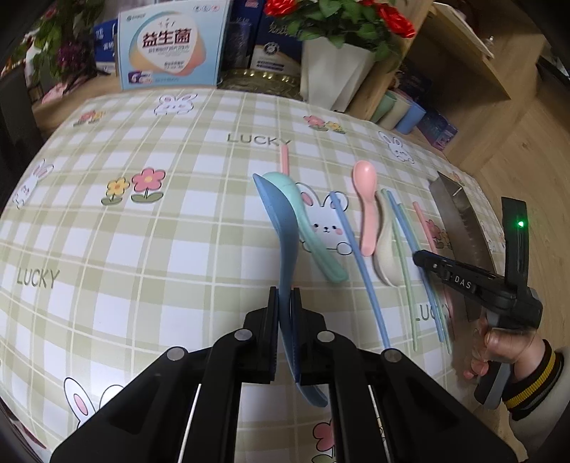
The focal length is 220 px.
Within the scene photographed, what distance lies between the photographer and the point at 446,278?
0.174 meters

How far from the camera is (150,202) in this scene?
0.199 m

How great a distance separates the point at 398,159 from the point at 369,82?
20.3 cm

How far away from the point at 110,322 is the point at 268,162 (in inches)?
9.94

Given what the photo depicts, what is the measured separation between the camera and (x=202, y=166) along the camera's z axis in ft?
0.791

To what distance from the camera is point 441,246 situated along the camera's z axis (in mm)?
286

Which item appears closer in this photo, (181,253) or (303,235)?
(181,253)

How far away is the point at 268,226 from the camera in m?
0.221

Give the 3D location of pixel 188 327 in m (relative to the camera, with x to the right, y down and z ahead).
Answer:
(-0.075, 0.072, 0.152)

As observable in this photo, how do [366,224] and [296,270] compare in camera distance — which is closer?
[296,270]

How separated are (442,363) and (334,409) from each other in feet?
0.823

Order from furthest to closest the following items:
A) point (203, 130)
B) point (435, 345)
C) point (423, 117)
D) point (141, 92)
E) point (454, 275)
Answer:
point (423, 117) → point (141, 92) → point (203, 130) → point (435, 345) → point (454, 275)

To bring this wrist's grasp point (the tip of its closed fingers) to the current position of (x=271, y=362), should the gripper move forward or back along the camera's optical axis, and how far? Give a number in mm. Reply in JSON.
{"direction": "back", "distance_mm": 62}

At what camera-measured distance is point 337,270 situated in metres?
0.202

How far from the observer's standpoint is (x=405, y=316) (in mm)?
206

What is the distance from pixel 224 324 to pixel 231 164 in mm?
185

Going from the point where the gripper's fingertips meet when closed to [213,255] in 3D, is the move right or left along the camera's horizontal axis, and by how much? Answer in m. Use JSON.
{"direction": "left", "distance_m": 0.063}

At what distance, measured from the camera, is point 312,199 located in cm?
25.6

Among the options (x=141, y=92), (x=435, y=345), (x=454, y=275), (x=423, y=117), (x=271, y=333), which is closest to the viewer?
(x=271, y=333)

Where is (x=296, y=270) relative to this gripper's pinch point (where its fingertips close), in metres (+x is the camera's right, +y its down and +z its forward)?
(0.012, -0.003, 0.073)

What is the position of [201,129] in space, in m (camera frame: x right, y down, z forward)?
(-0.120, -0.157, 0.278)

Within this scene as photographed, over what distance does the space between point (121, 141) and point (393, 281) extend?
1.330 ft

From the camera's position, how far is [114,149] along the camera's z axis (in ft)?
0.729

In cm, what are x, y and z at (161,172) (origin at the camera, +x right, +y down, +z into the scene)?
(-14.3, -7.5, 22.1)

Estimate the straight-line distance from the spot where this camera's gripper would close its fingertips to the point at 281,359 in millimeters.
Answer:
70

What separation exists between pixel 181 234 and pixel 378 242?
0.207m
